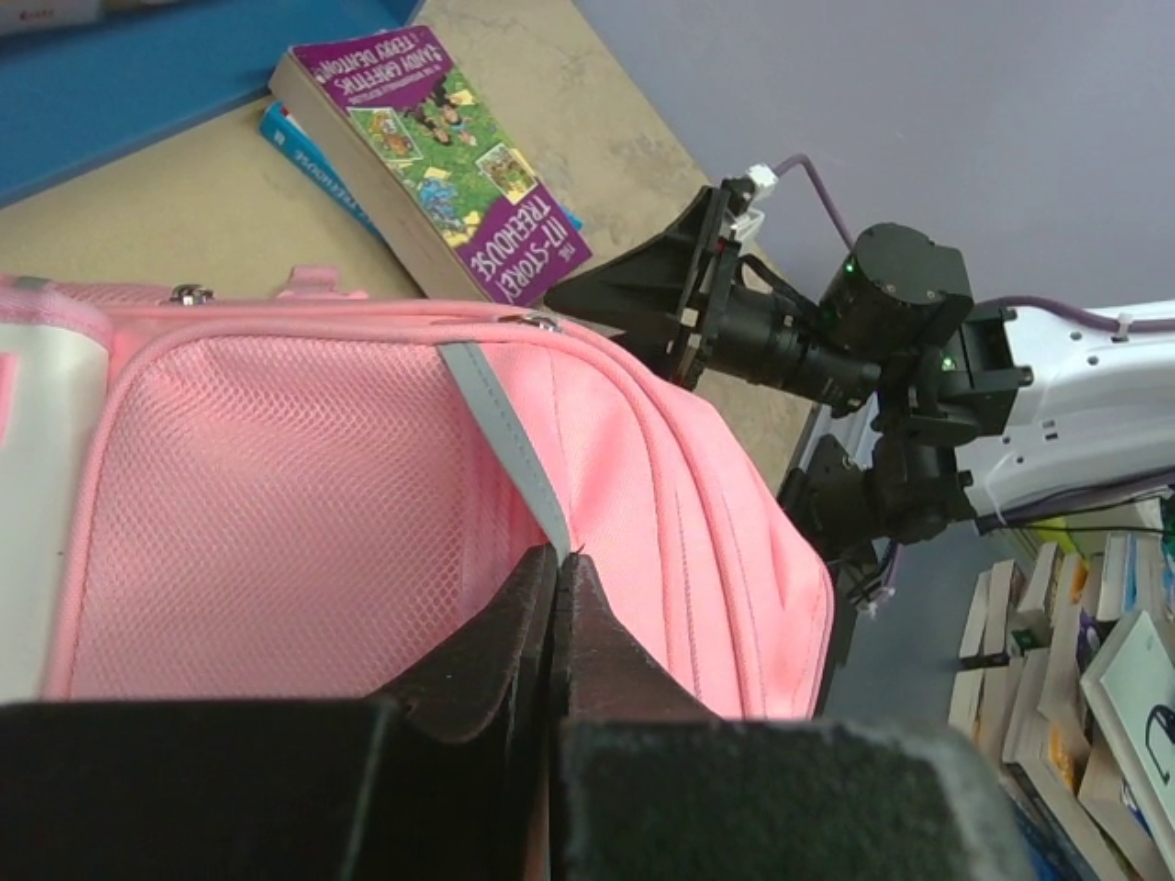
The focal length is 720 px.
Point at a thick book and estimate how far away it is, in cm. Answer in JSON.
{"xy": [410, 136], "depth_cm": 45.0}
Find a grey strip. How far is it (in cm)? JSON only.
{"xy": [480, 386], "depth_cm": 16.9}
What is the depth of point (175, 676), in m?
0.149
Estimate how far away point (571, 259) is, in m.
0.513
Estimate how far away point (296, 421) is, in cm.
17.2
